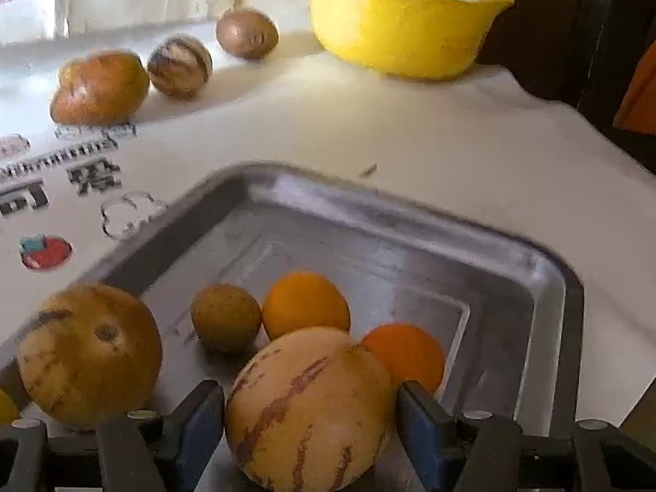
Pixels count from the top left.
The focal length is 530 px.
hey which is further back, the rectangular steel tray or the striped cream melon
the rectangular steel tray

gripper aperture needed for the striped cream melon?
5.2 centimetres

